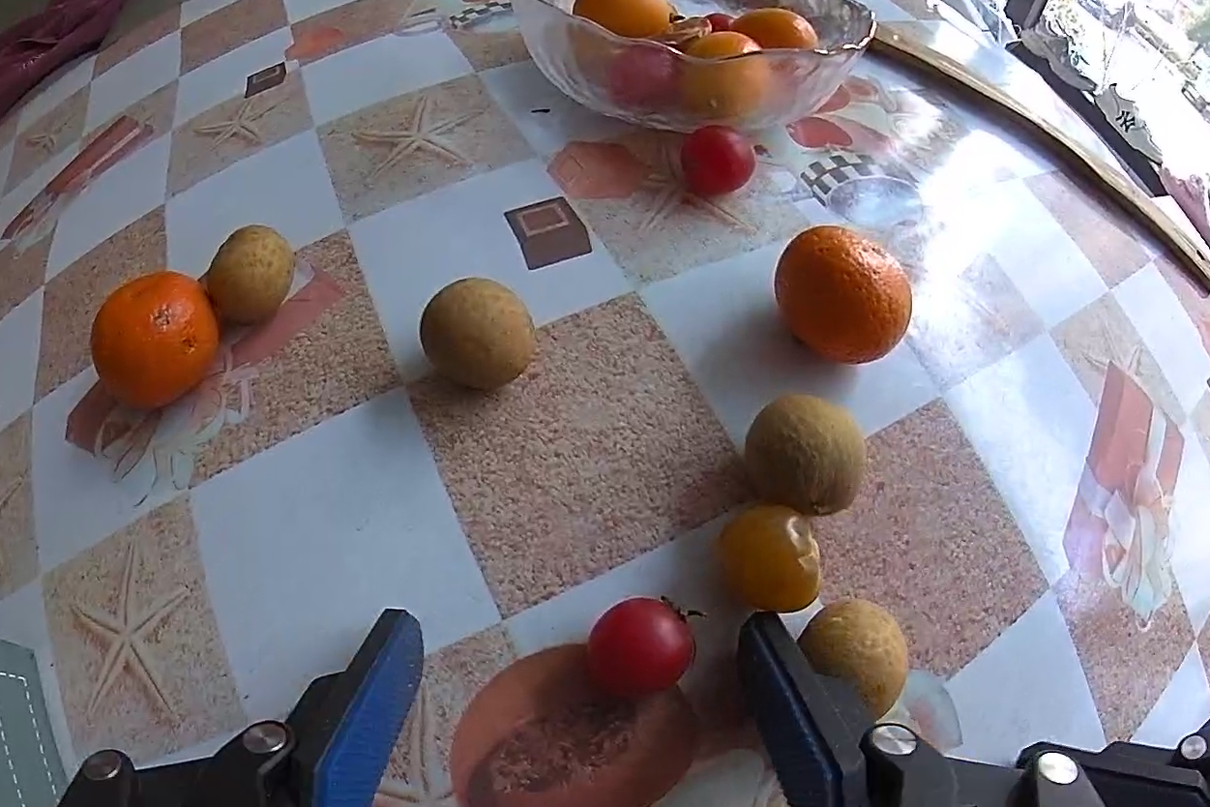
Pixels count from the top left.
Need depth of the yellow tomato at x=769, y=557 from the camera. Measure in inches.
4.4 in

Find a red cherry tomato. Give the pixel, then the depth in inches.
x=640, y=644, 4.3 in

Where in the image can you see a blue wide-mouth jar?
I can't answer that: there isn't a blue wide-mouth jar in the photo.

